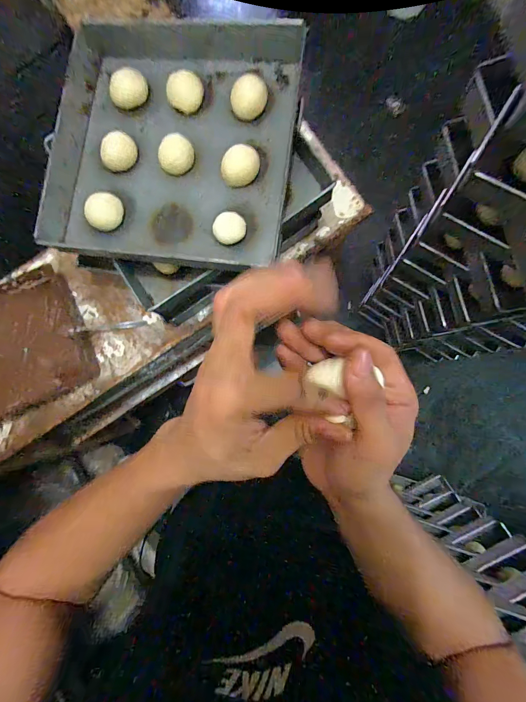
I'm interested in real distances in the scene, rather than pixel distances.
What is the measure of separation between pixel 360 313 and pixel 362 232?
12.49 inches

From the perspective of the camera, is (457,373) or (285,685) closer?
(285,685)

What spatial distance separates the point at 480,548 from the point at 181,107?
1.234 meters

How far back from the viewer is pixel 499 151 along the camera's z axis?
1.679 feet

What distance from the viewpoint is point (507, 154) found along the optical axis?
1.660 feet

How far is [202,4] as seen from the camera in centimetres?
175.8

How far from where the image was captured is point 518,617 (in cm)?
61.7

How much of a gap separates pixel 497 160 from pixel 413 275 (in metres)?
0.448

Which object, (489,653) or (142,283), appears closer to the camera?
(489,653)

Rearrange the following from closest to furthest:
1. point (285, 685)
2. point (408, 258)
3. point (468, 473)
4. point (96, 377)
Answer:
point (285, 685) < point (96, 377) < point (408, 258) < point (468, 473)

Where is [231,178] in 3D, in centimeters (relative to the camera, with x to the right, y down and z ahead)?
(-5.4, -30.1, 55.6)

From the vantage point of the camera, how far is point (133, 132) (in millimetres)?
606

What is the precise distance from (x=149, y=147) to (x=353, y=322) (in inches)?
39.87

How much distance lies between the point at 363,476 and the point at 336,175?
2.353 feet

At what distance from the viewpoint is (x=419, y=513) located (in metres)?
1.198

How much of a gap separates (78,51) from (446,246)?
0.826 meters

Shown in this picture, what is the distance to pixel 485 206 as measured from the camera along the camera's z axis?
583 mm

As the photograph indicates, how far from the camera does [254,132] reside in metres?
0.580

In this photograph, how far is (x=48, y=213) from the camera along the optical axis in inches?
21.86

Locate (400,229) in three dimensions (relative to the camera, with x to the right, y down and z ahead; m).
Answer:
(0.443, -0.392, 1.028)

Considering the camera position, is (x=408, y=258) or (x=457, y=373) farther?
(x=457, y=373)

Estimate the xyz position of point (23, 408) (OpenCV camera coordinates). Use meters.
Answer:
(-0.546, 0.131, 0.732)

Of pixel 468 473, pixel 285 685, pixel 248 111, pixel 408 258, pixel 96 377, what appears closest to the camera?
pixel 285 685
